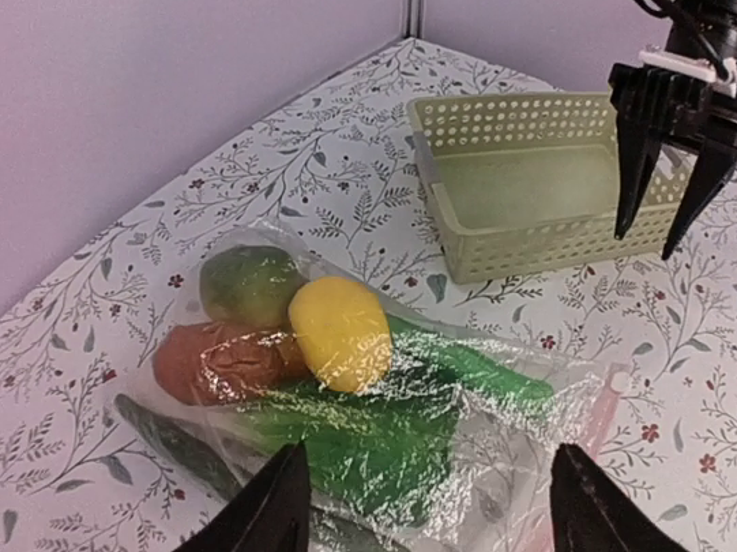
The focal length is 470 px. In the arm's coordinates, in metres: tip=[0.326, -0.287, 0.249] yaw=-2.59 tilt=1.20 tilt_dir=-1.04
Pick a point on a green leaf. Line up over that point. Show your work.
Green leaf: pixel (437, 282)
Where the gripper would land: (407, 545)
Offset right in the picture: about 0.022 m
Offset up in the picture: about 0.239 m
Picture right, in the arm's axes = (cos(yaw), sin(yaw)) = (cos(-2.59), sin(-2.59)) = (-0.852, -0.524)
Picture up, in the arm's axes = (-sin(yaw), cos(yaw)) = (0.524, -0.852)
Move = offset right * picture right + offset up * picture up = 0.022 * (-0.852, -0.524) + 0.239 * (0.524, -0.852) = (0.106, -0.215) m
New position = tip + move = (0.326, -0.287) + (0.106, -0.215) = (0.432, -0.502) m
Distance to move = sqrt(0.106^2 + (-0.215)^2) = 0.240 m
Already lined up (within 0.02 m)? 0.240 >= 0.02, so no
